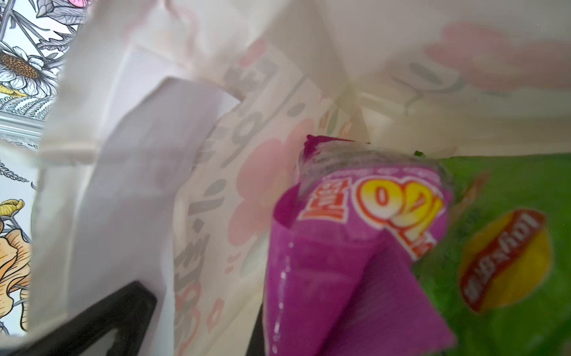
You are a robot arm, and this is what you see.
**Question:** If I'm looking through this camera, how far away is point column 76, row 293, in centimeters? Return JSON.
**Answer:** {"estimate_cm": 7.2}

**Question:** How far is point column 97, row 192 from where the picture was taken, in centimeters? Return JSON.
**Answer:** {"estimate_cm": 7.1}

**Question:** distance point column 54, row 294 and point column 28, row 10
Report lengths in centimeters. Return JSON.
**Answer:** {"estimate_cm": 45.9}

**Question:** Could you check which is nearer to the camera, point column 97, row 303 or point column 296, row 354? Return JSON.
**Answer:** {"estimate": "point column 296, row 354"}

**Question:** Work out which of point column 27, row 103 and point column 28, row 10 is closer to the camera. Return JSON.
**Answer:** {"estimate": "point column 28, row 10"}

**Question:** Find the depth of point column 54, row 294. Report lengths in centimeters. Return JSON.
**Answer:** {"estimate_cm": 6.7}

